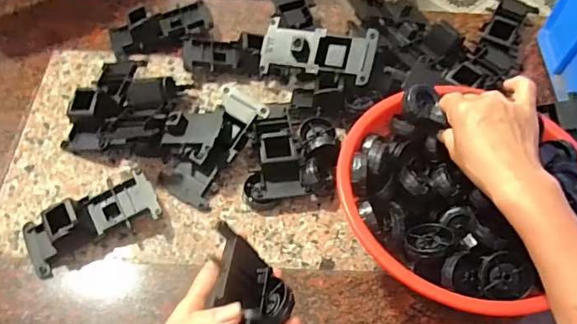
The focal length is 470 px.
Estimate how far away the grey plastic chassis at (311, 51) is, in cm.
62.6
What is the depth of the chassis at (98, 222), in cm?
52.5
